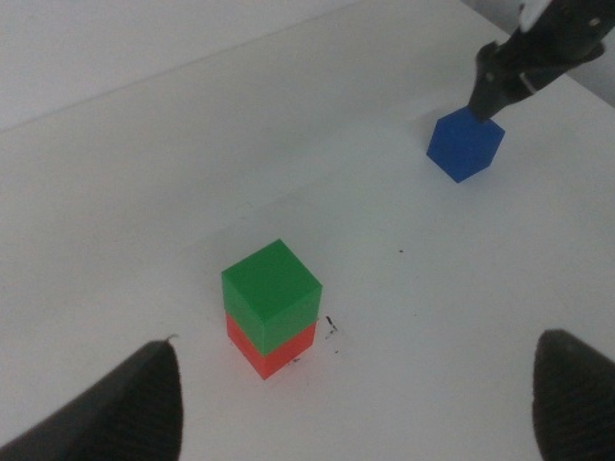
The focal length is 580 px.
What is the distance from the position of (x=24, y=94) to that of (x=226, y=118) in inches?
7.96

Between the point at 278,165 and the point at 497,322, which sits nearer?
the point at 497,322

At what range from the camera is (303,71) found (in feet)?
2.364

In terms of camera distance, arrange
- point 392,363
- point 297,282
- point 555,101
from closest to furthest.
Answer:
point 297,282, point 392,363, point 555,101

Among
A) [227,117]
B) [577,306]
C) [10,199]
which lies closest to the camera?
[577,306]

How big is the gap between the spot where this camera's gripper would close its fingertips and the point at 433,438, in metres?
0.369

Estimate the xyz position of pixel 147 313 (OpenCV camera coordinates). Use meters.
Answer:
(-0.136, 0.071, 0.505)

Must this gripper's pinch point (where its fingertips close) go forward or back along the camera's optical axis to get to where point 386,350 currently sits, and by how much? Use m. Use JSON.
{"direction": "forward", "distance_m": 0.376}

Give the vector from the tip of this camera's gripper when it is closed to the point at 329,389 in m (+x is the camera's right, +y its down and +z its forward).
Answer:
(0.008, 0.098, 0.352)

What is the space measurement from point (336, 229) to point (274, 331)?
7.17 inches

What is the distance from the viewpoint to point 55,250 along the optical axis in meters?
0.541

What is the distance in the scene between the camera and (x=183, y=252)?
1.794ft

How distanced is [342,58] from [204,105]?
0.192 meters

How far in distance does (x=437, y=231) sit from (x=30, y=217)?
391 mm

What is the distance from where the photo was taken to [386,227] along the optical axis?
57.5 centimetres

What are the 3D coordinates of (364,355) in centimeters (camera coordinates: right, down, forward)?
(4.8, 10.6, 49.1)

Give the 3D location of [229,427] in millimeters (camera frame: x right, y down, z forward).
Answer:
(-59, 150, 448)

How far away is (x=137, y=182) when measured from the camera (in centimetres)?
59.8

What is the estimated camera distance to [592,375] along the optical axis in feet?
0.304

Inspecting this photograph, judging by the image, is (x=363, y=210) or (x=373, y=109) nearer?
(x=363, y=210)

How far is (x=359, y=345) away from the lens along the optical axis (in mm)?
496

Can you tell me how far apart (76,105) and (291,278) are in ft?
1.266

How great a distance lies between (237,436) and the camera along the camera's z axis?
1.458 feet

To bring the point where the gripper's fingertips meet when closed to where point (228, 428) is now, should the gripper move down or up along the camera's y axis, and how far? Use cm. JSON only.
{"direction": "down", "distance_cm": 12.0}

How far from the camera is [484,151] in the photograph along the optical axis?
1.929 ft

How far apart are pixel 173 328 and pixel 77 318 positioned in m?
0.080

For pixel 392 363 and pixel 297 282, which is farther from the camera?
pixel 392 363
